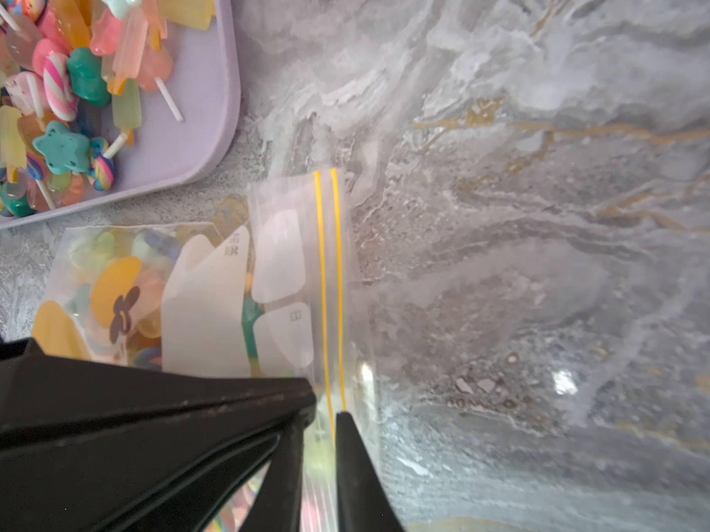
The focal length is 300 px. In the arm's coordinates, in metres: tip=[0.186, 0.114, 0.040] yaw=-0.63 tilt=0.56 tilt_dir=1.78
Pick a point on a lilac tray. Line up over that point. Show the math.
Lilac tray: at (177, 150)
Spot straight below the gripper: (344, 391)
Offset right in the image ≈ -0.087 m
Offset up in the image ≈ 0.095 m
Image right, in the arm's axes = (cos(yaw), sin(yaw)) = (cos(-0.63), sin(-0.63)) = (0.808, -0.589)
Image up, in the arm's axes = (-sin(yaw), cos(yaw)) = (0.589, 0.808)
Move = offset right * image right + offset up * image up = -0.087 * (0.808, -0.589) + 0.095 * (0.589, 0.808) = (-0.014, 0.128) m
New position = tip + move = (0.186, 0.114) + (-0.014, 0.128) = (0.172, 0.242) m
Distance to move = sqrt((-0.014)^2 + 0.128^2) = 0.129 m
Lined up before moving (within 0.02 m)? 0.129 >= 0.02, so no
